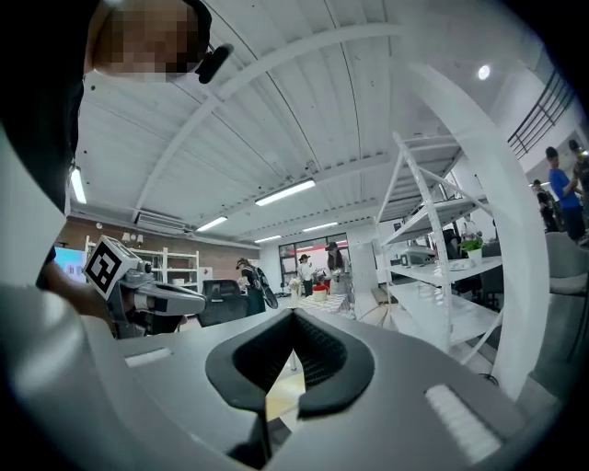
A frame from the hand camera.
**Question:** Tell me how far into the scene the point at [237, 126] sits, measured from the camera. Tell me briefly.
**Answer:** About 1.36 m.

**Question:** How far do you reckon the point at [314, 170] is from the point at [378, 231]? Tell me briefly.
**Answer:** About 1.67 m.

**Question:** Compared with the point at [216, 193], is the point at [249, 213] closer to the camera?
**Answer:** no

